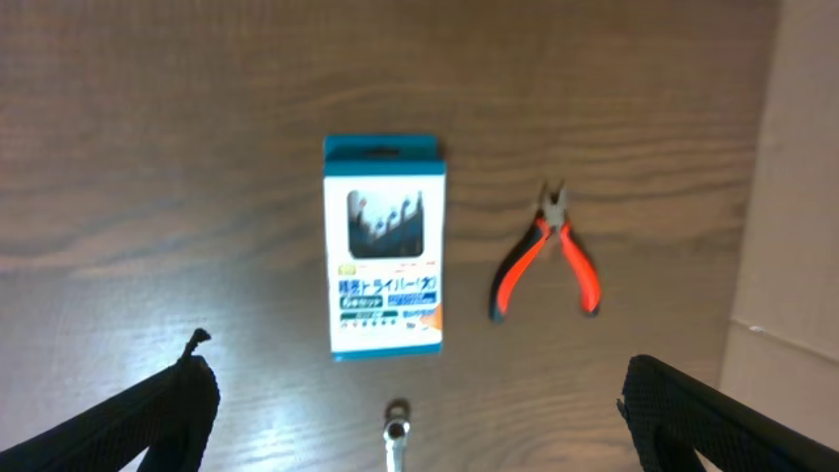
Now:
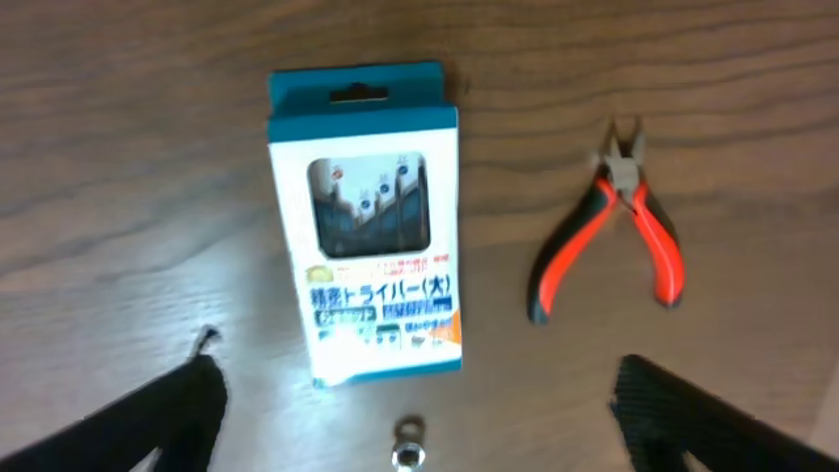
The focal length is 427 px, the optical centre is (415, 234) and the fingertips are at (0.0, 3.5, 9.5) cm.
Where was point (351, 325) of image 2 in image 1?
[364, 310]
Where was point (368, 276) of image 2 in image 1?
[380, 272]
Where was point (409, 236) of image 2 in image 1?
[408, 248]
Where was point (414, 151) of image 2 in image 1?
[416, 190]
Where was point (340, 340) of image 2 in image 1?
[355, 321]
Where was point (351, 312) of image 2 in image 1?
[366, 299]
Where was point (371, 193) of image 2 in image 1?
[384, 217]
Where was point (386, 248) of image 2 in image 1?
[392, 254]
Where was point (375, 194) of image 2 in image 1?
[387, 218]
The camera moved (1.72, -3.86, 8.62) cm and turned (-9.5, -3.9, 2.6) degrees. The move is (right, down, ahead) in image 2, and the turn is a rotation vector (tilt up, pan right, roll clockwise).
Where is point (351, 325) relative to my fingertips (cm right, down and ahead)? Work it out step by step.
Match in image 1: (364, 310)
Lens distortion: small
With the camera's turn undone = (364, 310) rotated by (9.5, 3.9, -2.6) degrees = (396, 240)
Disparity in y = 240 - 325 = -85 px
Pixels from centre = 240 - 234 = 6 px
Depth = (focal length × move down - pixels from centre × move ahead) / disparity = (427 × (-3.86) - 6 × 8.62) / (-85) = (-1648.22 - 51.72) / (-85) = -1699.94 / (-85) = 20.0 cm
Right of the camera = (x - centre x) × depth / focal length = (351 - 415) × 20.0 / 427 = -3.0 cm
Down from the camera = (y - centre y) × depth / focal length = (325 - 234) × 20.0 / 427 = 4.3 cm
Offset = (right, down, depth) - fingertips = (-3.0, 4.3, 20.0) - (0.0, 3.5, 9.5) = (-3.0, 0.8, 10.5) cm
Is that point where the fingertips would close? no
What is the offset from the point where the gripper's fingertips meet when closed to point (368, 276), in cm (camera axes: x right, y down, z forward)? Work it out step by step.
Match in image 1: (380, 272)
Lens distortion: small
With the camera's turn undone = (380, 272) rotated by (9.5, 3.9, -2.6) degrees = (409, 202)
Disparity in y = 202 - 276 = -74 px
Pixels from centre = 202 - 234 = -32 px
Depth = (focal length × move down - pixels from centre × move ahead) / disparity = (427 × (-3.86) - (-32) × 8.62) / (-74) = (-1648.22 - (-275.84)) / (-74) = -1372.38 / (-74) = 18.5 cm
Right of the camera = (x - centre x) × depth / focal length = (368 - 415) × 18.5 / 427 = -2.0 cm
Down from the camera = (y - centre y) × depth / focal length = (276 - 234) × 18.5 / 427 = 1.8 cm
Offset = (right, down, depth) - fingertips = (-2.0, 1.8, 18.5) - (0.0, 3.5, 9.5) = (-2.0, -1.7, 9.0) cm
Is that point where the fingertips would close? no
